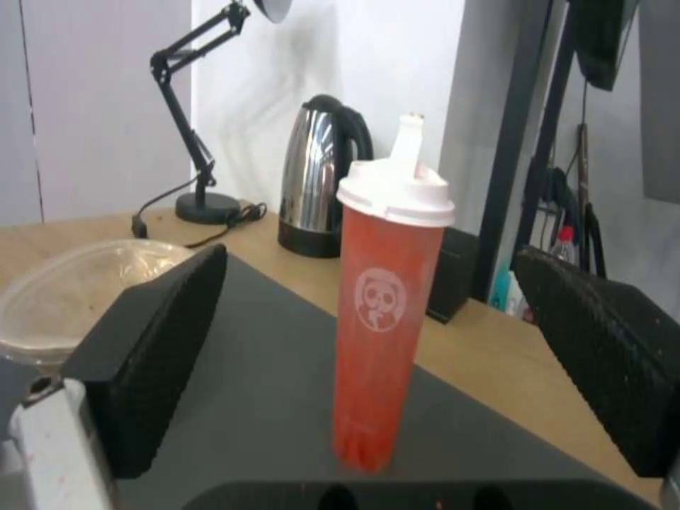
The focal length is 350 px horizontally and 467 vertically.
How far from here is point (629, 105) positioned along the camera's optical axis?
212.2 cm

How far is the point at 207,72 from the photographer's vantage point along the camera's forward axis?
1077 mm

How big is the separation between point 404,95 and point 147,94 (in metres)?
0.806

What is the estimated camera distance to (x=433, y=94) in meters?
0.658

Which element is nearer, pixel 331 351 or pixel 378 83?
pixel 331 351

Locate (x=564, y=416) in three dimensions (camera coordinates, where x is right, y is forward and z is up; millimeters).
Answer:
(262, 402, -142)

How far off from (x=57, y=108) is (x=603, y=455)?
50.68 inches

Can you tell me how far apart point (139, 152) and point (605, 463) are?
1219mm

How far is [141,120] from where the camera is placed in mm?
1046

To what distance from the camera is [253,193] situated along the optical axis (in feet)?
3.346

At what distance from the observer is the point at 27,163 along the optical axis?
931mm

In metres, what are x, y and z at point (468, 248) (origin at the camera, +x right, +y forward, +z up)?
(0.208, 0.564, 0.009)

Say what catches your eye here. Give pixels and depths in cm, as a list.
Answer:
- cup [386, 305]: 24.8 cm

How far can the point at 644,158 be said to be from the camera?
1.493 meters

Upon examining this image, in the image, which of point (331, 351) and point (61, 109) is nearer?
point (331, 351)

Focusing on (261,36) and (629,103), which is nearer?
(261,36)

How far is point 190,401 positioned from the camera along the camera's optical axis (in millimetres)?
328

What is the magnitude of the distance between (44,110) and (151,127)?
25.4 cm
